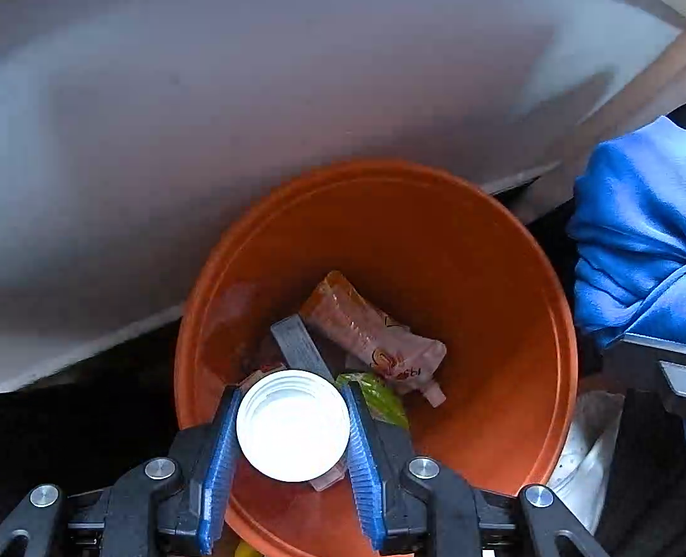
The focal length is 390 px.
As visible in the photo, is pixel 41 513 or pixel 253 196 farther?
pixel 253 196

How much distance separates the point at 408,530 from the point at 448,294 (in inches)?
9.41

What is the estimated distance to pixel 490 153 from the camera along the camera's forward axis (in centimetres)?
30.8

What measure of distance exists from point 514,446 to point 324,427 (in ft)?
0.602

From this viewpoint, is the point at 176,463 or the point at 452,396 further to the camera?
the point at 452,396

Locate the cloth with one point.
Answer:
(671, 234)

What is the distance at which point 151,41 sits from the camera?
0.092 metres

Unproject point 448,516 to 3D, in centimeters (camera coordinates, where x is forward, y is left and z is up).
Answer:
(6.1, -2.1, -4.4)

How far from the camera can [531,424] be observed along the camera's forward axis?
220 millimetres

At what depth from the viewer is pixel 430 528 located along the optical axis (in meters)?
0.060

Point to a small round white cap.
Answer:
(292, 425)

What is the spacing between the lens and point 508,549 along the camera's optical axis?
6.2cm

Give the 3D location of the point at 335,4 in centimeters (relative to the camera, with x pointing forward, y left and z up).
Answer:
(11.5, -0.1, 9.8)

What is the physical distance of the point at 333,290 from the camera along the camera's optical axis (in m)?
0.271

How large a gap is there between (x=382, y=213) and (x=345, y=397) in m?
0.157

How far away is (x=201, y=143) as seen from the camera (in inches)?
5.85

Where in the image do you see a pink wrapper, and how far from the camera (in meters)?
(372, 328), 0.278 meters

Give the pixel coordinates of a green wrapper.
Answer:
(376, 398)

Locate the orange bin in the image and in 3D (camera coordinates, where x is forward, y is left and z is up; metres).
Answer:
(499, 285), at (0.257, -0.110, -0.004)

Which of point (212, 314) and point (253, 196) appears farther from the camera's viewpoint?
point (253, 196)

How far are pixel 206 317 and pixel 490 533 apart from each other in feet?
0.502

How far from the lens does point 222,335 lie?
0.667 feet
